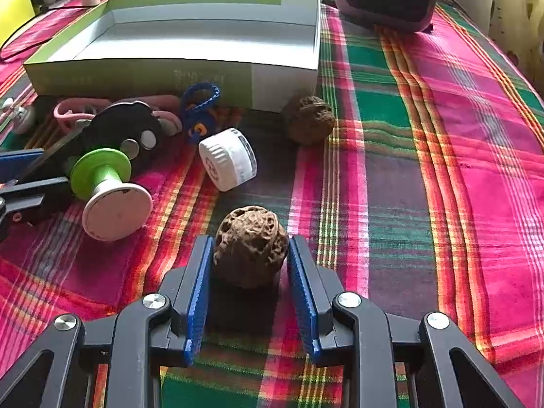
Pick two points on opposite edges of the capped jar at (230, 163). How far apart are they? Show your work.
Actual span ~ 2.6 cm
Edges: (217, 133), (240, 184)
Span in the image = sqrt((240 - 217)**2 + (184 - 133)**2) = 56 px
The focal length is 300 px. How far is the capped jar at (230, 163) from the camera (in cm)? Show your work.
Distance = focal length * actual span / span in the image = 300 * 2.6 / 56 = 13.9 cm
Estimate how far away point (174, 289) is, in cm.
8.2
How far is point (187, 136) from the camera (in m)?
0.176
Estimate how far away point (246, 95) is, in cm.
18.0
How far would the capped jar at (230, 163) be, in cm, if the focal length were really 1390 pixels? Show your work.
Distance = focal length * actual span / span in the image = 1390 * 2.6 / 56 = 64.5 cm
